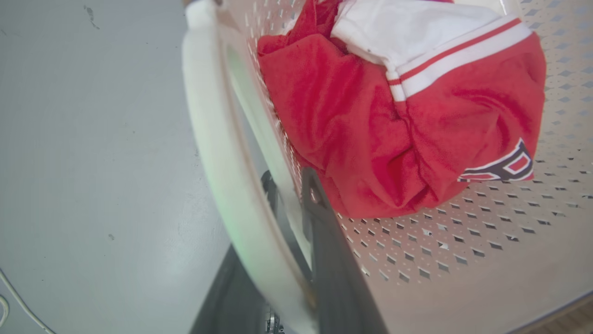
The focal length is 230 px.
Quick check: how far is the spot at (x=110, y=74) from the spot at (x=86, y=63)?
Options: 5 centimeters | 4 centimeters
Answer: 5 centimeters
does the camera sit more than 93 centimeters from the spot at (x=61, y=83)
Options: No | Yes
Answer: No
Distance of the spot at (x=144, y=30) from camera < 96 centimeters?
Options: Yes | No
Answer: Yes
Need depth of the spot at (x=86, y=63) from the camera.
Options: 26 centimeters | 39 centimeters
Answer: 39 centimeters
Please estimate how far the spot at (x=144, y=30) lies from the spot at (x=111, y=18).
Options: 6 centimeters | 46 centimeters | 23 centimeters | 12 centimeters
Answer: 6 centimeters
Based on this photo, what's the distance between the spot at (x=95, y=82) and the spot at (x=61, y=83)?
Options: 10 centimeters | 7 centimeters
Answer: 7 centimeters
